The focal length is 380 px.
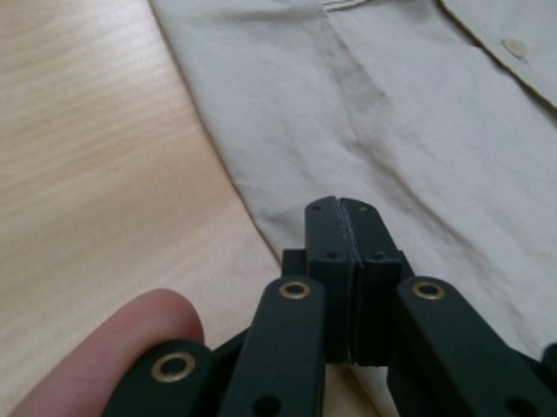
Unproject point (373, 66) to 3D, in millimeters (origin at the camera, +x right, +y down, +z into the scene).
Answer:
(39, -58, 153)

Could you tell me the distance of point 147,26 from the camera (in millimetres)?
157

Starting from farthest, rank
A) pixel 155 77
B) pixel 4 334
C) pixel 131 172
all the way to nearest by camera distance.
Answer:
pixel 155 77
pixel 131 172
pixel 4 334

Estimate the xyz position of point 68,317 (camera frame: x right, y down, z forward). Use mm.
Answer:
(-54, 28, 101)

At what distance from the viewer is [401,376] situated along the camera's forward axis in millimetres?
69

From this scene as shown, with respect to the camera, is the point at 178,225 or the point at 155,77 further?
the point at 155,77

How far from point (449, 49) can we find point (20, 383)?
193 millimetres

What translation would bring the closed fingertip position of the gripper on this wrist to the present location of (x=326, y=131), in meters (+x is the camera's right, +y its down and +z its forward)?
(0.000, -0.036, 0.024)

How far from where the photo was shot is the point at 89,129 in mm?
130

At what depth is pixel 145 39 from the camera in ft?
0.505

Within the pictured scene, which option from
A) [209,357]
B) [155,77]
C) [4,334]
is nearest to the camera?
[209,357]

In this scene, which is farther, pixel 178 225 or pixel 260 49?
pixel 260 49

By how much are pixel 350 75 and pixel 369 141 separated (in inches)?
1.30

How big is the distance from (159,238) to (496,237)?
97mm

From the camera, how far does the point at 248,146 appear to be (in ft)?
0.428

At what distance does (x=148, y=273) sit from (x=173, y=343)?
4.9 cm

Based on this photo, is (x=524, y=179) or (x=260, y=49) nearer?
(x=524, y=179)

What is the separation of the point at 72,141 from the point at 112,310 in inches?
2.36

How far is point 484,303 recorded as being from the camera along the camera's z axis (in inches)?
3.65

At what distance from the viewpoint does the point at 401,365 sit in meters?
0.069

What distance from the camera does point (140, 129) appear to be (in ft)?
0.433

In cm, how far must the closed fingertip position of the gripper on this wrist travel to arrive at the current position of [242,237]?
2.8

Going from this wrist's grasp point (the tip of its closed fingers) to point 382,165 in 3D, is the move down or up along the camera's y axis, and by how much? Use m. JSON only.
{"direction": "up", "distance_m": 0.022}

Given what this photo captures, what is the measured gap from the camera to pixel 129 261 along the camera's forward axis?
0.109 meters

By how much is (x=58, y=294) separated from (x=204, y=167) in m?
0.054

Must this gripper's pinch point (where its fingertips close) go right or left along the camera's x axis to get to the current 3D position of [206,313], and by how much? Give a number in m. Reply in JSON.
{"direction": "left", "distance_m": 0.037}

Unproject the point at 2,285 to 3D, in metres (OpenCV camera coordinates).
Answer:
(-0.072, 0.020, 0.104)
